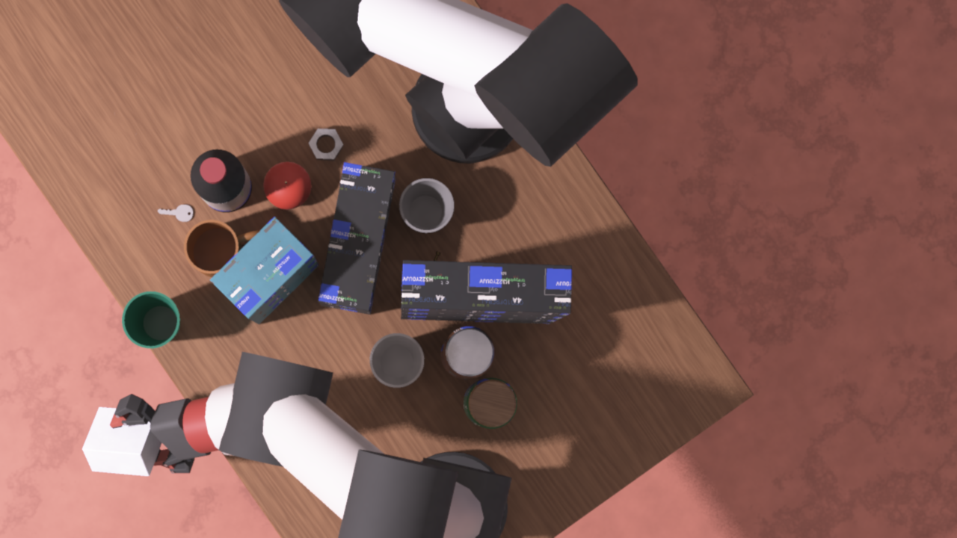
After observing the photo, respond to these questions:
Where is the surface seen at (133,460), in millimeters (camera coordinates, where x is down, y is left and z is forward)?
(227, 409, 2173)

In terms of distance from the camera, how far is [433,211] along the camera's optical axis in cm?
237.2

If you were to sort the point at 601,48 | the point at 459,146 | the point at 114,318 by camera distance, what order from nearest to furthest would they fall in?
the point at 601,48 < the point at 459,146 < the point at 114,318

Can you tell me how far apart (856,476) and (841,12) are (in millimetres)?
814

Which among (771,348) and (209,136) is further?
(771,348)

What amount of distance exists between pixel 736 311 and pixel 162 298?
1.239 m

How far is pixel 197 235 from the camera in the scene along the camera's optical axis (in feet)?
7.660

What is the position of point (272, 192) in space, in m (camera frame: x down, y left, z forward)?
(-0.097, 0.261, 2.319)

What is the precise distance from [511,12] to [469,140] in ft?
3.313

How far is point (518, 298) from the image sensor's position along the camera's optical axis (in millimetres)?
2080

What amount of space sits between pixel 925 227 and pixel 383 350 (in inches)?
49.71

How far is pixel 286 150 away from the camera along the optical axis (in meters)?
2.373

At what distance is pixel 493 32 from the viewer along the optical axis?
1.805 meters

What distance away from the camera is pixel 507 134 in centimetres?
235.2

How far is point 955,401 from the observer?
3.192 m

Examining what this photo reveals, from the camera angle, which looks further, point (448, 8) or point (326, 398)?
point (326, 398)

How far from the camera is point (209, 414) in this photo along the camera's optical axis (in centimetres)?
209.6
